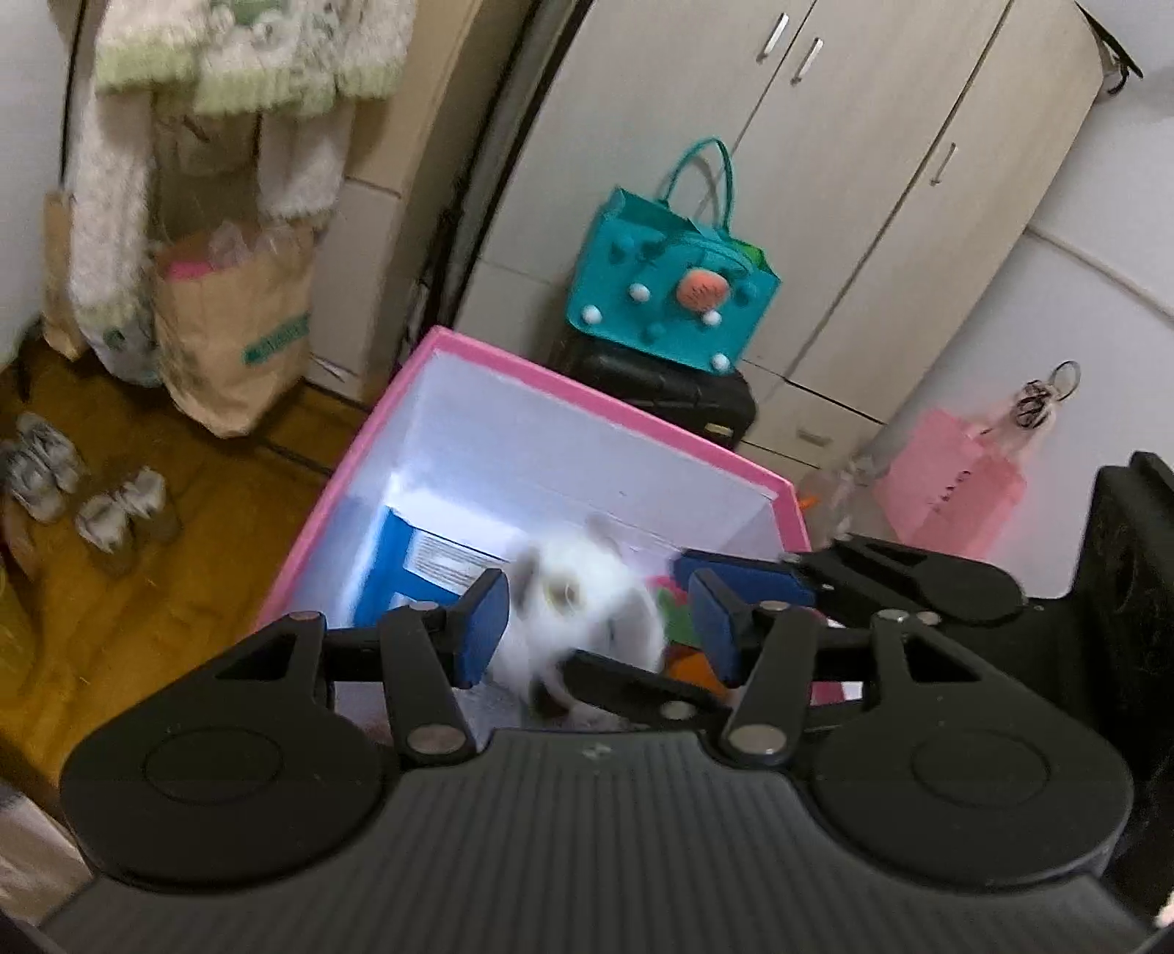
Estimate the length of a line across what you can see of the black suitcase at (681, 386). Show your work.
Actual size ≈ 36.1 cm
Edge pixels: (562, 333), (755, 420)
Size in the image = √((755 - 562)² + (420 - 333)²) = 212 px
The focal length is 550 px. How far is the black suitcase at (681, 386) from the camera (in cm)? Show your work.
Distance from the camera = focal length × actual size / size in the image = 550 × 36.1 / 212 = 93.7 cm
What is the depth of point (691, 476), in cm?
28.5
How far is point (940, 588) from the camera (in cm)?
15.8
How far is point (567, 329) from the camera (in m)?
0.898
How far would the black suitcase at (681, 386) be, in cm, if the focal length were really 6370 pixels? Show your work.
Distance from the camera = focal length × actual size / size in the image = 6370 × 36.1 / 212 = 1084.7 cm
